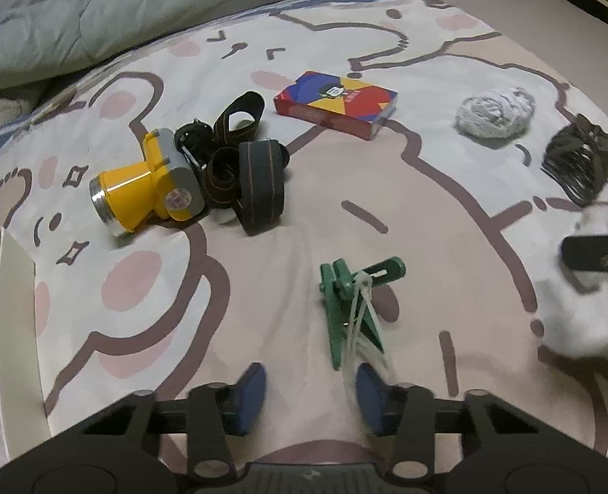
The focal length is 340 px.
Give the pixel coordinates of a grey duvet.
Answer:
(86, 23)

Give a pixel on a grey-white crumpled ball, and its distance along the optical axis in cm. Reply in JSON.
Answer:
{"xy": [496, 111], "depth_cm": 23.2}

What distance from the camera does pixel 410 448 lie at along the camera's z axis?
0.203ft

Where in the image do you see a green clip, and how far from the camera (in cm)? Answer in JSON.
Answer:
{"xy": [347, 297], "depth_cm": 15.6}

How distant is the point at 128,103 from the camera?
0.298 metres

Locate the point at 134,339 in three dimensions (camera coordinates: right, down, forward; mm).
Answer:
(-99, 51, 174)

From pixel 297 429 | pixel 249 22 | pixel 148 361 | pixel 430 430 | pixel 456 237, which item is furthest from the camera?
pixel 249 22

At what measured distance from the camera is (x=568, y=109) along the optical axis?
27.8cm

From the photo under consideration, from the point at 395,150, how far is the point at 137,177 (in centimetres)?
18.2

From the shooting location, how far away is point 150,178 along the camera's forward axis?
0.651 ft

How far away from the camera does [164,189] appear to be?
0.194m

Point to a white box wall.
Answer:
(19, 324)

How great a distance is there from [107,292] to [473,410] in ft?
0.702

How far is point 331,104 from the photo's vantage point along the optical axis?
25.1 centimetres

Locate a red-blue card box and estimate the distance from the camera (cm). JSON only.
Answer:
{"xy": [338, 101], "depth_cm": 25.3}

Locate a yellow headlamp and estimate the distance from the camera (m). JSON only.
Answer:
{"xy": [145, 189], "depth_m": 0.201}

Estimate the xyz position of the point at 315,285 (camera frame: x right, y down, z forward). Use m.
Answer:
(0.006, 0.021, 0.185)

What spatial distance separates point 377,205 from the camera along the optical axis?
0.695 ft

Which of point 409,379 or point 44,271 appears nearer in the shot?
point 409,379

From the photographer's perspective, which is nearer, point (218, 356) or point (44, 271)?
point (218, 356)

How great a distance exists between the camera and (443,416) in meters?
0.082

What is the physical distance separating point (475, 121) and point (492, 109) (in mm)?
20

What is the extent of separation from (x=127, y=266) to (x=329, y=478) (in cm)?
19.7
